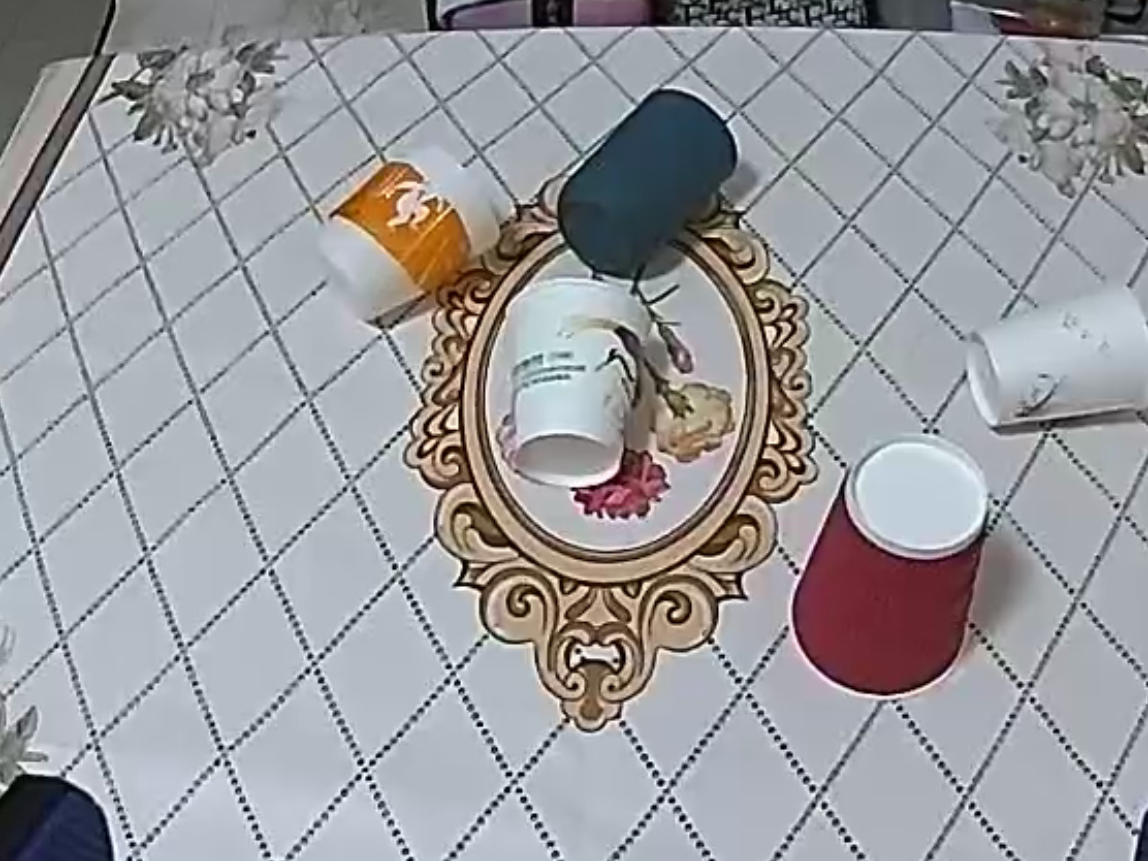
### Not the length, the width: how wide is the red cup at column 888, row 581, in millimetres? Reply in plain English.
The width of the red cup at column 888, row 581 is 71 millimeters.

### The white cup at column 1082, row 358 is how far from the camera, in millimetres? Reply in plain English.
Along the camera's viewing axis, the white cup at column 1082, row 358 is 633 millimeters out.

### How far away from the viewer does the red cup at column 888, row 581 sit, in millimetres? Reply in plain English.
From the viewpoint of this photo, the red cup at column 888, row 581 is 520 millimeters away.

